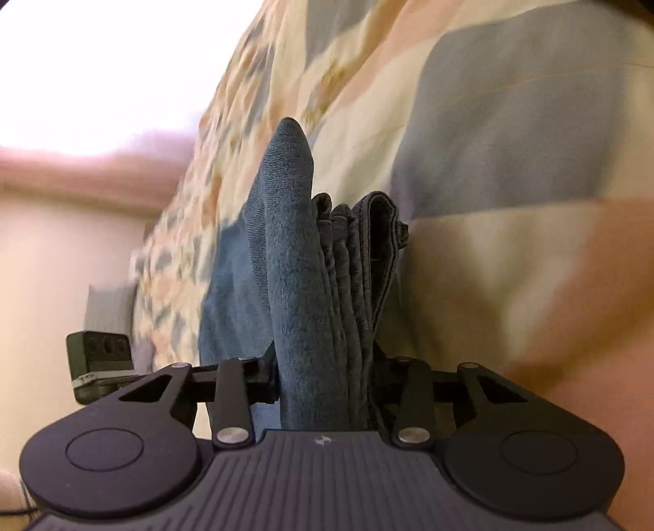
Question: Say how far point [561, 301] is from point [236, 413]. In mm, please. Answer in JSON.
Answer: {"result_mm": 118}

Question: checking depth order, point [485, 349] or point [562, 296] nearer the camera? Answer in JSON.
Answer: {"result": "point [562, 296]"}

Question: Between point [322, 129] and point [556, 208], what's the distance? In mm, please. Answer in JSON.
Answer: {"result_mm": 226}

Question: In this picture, how far from the camera is point [236, 413]? In mm, please. Answer in JSON.
Answer: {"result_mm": 64}

Question: Camera distance of point [212, 93]? In mm, please. Answer in JSON.
Answer: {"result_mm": 1534}

